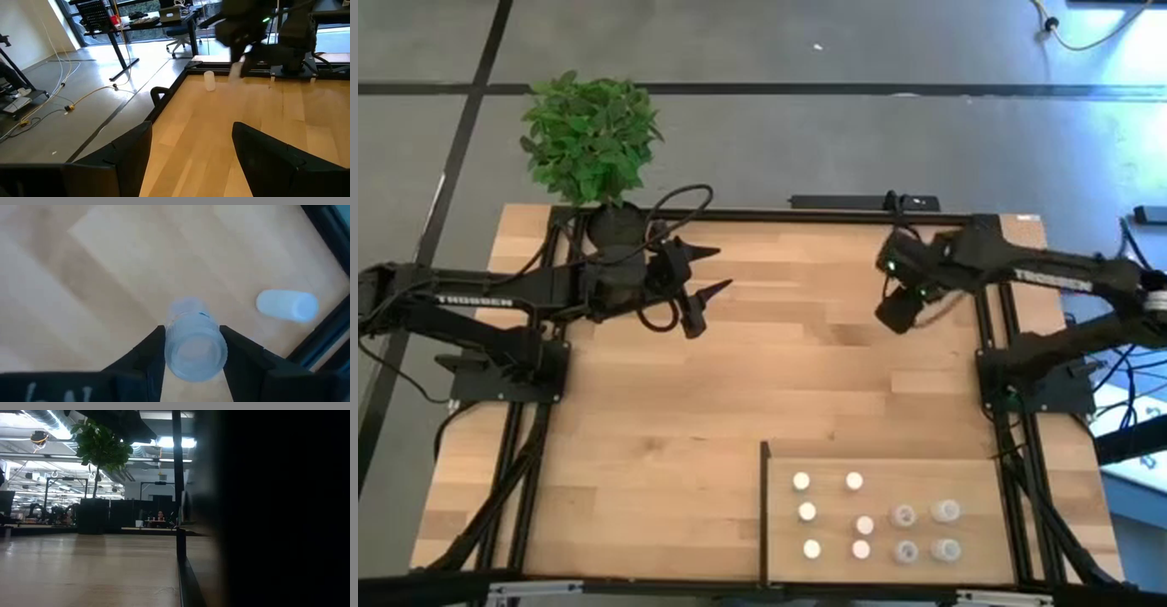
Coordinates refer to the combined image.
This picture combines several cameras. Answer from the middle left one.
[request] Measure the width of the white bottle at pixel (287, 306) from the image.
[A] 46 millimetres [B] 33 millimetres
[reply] B
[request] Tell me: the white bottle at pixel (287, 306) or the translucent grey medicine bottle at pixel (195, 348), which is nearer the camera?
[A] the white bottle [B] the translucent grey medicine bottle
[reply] B
